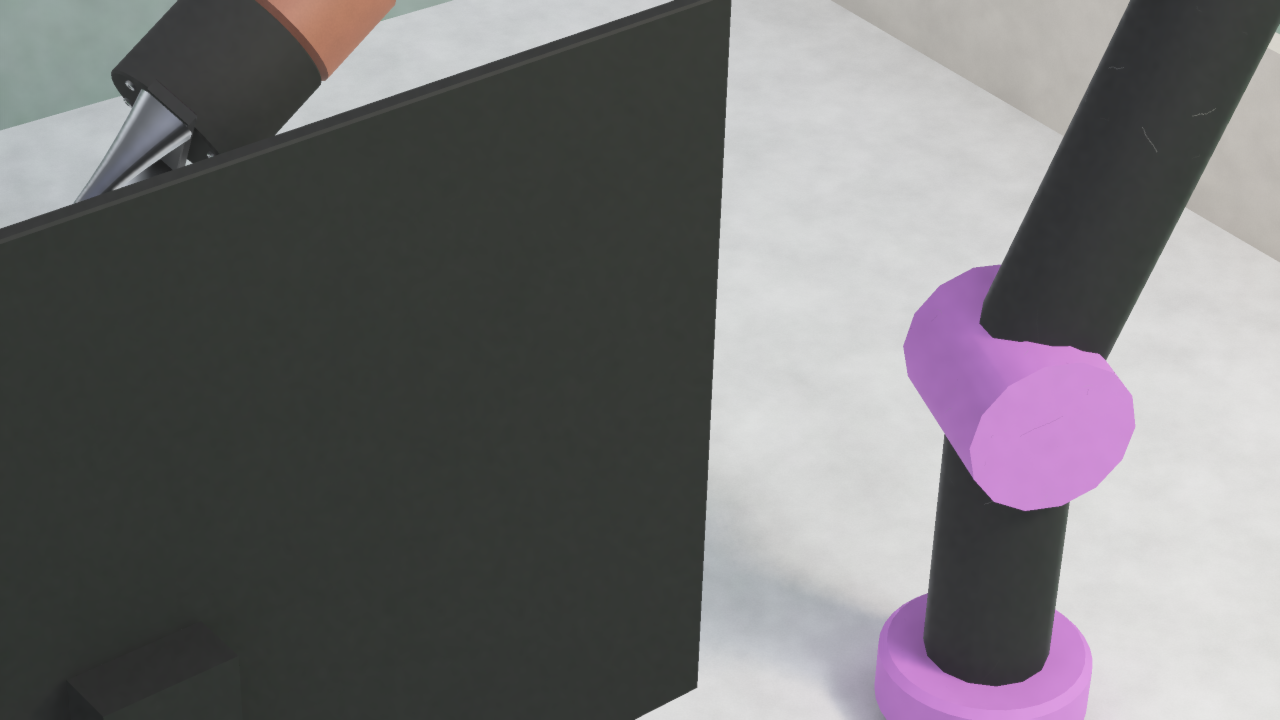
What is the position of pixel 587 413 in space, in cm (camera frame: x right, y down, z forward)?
(-2.1, 2.1, 112.4)

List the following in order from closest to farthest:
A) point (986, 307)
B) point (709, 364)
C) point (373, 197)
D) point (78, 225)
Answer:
point (78, 225) < point (373, 197) < point (709, 364) < point (986, 307)

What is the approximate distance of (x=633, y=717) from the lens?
48.54 inches

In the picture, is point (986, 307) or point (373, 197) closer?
point (373, 197)

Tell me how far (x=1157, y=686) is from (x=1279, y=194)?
0.453m

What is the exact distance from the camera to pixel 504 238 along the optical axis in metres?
1.051

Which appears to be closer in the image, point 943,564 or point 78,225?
point 78,225

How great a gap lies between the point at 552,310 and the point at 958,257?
2.502 feet

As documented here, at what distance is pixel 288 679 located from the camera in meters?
1.082

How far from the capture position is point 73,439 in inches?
37.83

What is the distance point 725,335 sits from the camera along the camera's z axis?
5.661ft

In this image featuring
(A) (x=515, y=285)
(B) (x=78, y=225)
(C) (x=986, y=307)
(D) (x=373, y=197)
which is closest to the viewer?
(B) (x=78, y=225)

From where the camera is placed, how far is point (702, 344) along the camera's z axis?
115.1 centimetres

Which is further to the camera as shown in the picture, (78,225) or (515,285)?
(515,285)

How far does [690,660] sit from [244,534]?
0.274m

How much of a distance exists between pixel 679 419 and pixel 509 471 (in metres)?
0.087

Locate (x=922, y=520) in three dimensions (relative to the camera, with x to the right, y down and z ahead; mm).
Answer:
(155, 88, 1573)

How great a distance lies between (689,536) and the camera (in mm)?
1202

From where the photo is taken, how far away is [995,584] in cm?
136.8

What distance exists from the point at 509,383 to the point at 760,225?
2.510 feet

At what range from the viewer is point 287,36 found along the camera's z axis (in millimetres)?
1169

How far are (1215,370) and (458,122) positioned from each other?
813 mm

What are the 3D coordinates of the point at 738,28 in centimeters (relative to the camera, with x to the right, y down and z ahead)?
(7.1, -23.9, 207.0)
